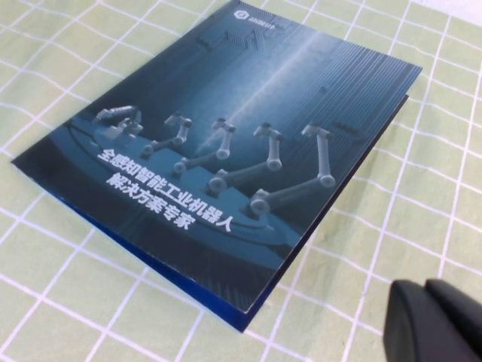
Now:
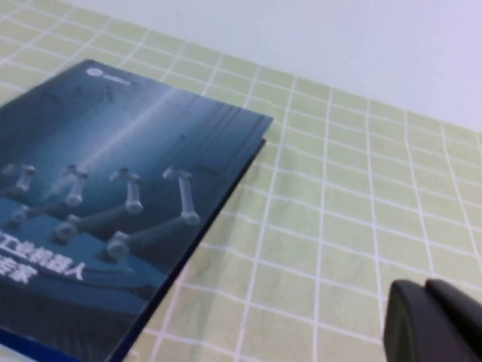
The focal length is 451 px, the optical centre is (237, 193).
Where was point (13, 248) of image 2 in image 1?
[176, 197]
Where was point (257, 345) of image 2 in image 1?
[376, 311]
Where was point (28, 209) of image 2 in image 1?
[186, 160]
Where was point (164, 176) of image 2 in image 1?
[303, 132]
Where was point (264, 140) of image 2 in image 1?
[407, 95]
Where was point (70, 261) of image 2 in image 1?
[220, 213]
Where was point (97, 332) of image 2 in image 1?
[242, 282]
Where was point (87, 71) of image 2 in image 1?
[235, 13]
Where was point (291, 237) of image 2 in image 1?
[421, 208]
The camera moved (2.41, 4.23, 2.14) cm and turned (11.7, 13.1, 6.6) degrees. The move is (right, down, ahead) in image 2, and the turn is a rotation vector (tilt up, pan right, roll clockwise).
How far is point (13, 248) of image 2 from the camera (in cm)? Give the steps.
In image 1: (176, 197)
Lens distortion: small
With the camera's turn undone = (176, 197) rotated by (-11.7, -13.1, -6.6) degrees = (69, 308)
Shift in y = 308 − 248 = 60 px
Pixels from centre = 308 − 193 = 115 px
Depth = (focal length × move down − pixels from centre × move ahead) / shift = (451 × 4.23 − 115 × 2.14) / 60 = (1907.73 − 246.1) / 60 = 1661.63 / 60 = 27.7 cm
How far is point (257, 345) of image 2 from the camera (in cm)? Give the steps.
In image 1: (376, 311)
Lens distortion: small
With the camera's turn undone = (376, 311) rotated by (-11.7, -13.1, -6.6) degrees = (293, 396)
Shift in y = 396 − 345 = 51 px
Pixels from centre = 396 − 193 = 203 px
Depth = (focal length × move down − pixels from centre × move ahead) / shift = (451 × 4.23 − 203 × 2.14) / 51 = (1907.73 − 434.42) / 51 = 1473.31 / 51 = 28.9 cm
